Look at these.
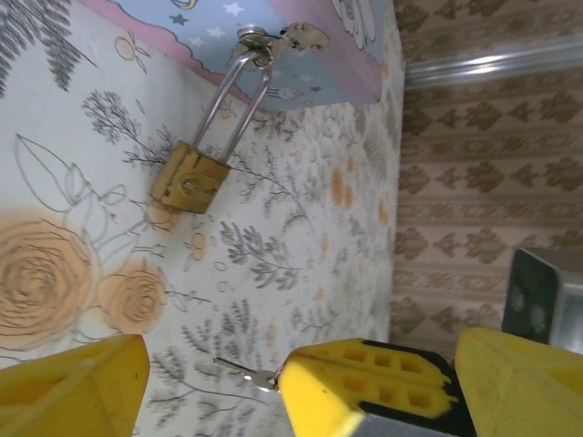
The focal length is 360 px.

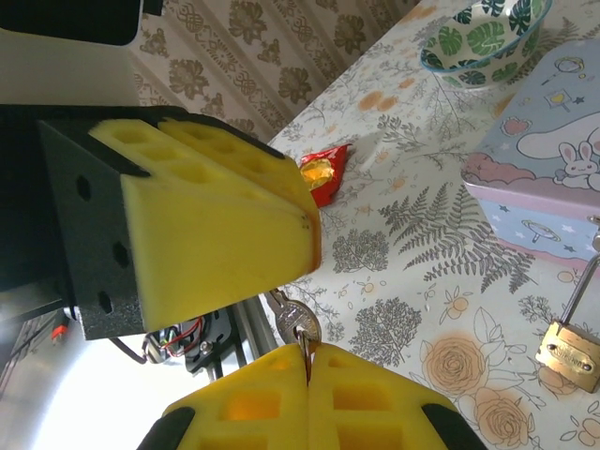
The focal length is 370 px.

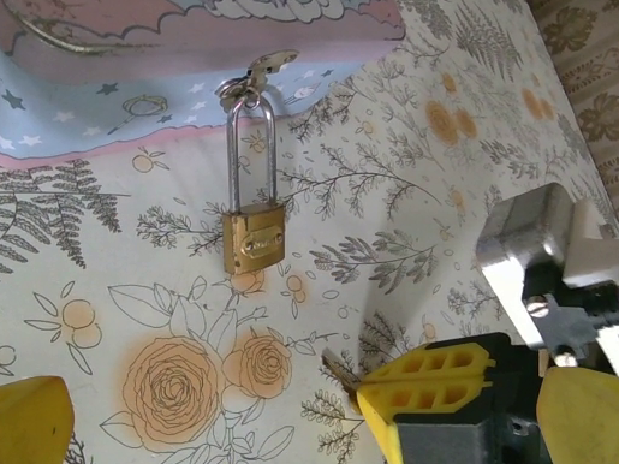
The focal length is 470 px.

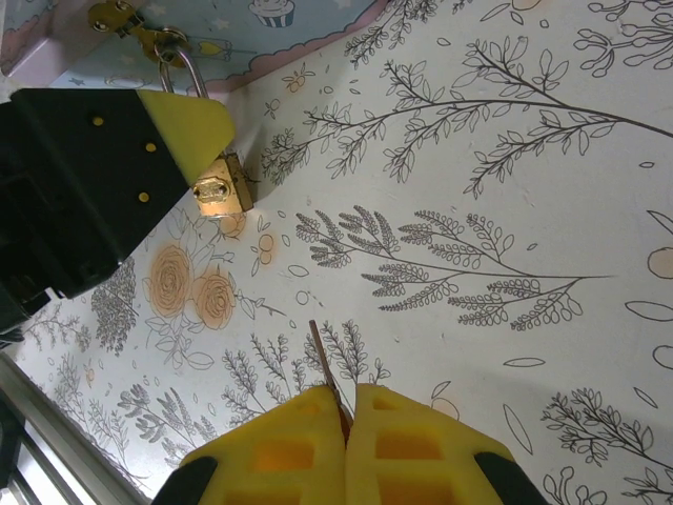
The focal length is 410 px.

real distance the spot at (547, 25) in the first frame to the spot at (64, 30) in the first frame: 84cm
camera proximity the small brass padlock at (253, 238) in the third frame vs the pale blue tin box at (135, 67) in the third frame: The pale blue tin box
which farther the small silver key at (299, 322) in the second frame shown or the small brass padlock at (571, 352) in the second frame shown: The small brass padlock
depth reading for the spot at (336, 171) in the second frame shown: 44cm
